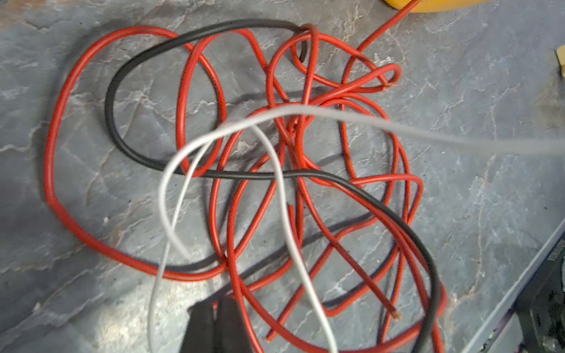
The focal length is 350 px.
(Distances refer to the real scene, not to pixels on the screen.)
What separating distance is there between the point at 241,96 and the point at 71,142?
82 mm

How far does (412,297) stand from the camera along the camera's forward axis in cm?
25.4

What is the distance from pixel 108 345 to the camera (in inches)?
4.99

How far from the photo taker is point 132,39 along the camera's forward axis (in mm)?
132

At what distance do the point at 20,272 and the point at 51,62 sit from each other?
0.070 meters

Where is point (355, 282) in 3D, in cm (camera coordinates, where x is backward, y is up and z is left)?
(-21.9, -5.4, -3.8)

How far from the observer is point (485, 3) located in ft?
1.181

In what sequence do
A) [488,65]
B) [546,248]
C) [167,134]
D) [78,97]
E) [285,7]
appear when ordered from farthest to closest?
[546,248] > [488,65] > [285,7] > [167,134] > [78,97]

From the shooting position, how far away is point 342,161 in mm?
216

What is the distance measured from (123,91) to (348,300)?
15.5 centimetres

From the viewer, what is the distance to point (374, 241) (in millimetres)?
232

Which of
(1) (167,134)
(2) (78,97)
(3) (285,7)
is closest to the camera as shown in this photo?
(2) (78,97)

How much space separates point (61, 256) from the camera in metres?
0.115

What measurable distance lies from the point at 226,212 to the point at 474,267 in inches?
8.89

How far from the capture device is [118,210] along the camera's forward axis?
129mm

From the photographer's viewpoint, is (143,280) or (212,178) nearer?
(143,280)

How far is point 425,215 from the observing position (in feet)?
0.883

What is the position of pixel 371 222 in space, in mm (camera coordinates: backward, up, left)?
(-222, -23, -48)

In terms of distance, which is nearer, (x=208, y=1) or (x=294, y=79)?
(x=208, y=1)

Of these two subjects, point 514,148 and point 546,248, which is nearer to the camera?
point 514,148

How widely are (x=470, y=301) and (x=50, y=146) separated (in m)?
0.301

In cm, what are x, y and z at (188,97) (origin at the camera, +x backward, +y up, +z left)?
(-14.9, 3.3, 4.2)

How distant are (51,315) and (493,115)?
1.201 feet
